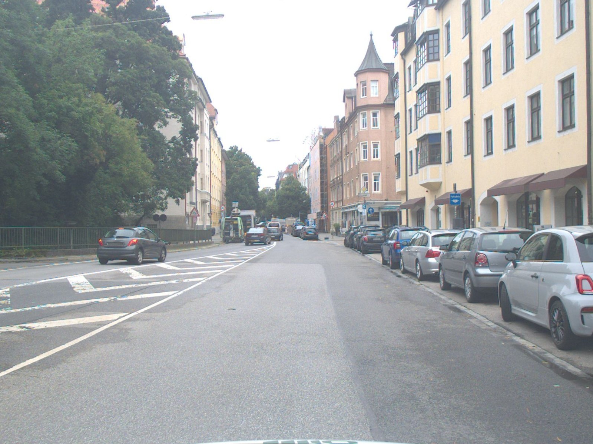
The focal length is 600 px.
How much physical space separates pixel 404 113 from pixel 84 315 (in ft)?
139

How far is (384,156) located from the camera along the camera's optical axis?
66601 millimetres

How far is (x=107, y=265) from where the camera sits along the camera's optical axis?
929 inches

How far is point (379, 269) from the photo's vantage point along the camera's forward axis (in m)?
22.3

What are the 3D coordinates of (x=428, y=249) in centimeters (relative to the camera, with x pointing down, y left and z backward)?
(73, -368, -1689)

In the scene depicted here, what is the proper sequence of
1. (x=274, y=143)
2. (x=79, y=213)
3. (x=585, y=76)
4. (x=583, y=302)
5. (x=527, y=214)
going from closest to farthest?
(x=583, y=302) → (x=585, y=76) → (x=527, y=214) → (x=79, y=213) → (x=274, y=143)

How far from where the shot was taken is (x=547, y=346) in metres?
7.85

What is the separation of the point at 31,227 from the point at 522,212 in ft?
88.4

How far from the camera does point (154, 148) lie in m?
45.0

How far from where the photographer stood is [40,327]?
8.70 m

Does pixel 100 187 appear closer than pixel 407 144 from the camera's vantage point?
Yes

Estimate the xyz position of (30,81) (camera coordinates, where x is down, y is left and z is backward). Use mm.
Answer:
(-6933, 13714, -30506)

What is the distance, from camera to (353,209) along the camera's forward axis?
74019 mm

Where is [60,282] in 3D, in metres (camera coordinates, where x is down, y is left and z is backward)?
(1.58, 6.48, -16.24)

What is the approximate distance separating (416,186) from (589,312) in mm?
39527

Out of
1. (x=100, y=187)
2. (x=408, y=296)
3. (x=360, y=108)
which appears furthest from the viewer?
(x=360, y=108)

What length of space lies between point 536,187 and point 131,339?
63.1ft

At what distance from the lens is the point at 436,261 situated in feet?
54.3

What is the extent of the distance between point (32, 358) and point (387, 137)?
62482mm

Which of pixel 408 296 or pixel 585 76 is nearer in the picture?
pixel 408 296

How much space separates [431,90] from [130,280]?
30.3m

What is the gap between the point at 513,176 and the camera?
27439 mm

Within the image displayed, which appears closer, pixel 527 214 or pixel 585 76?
pixel 585 76
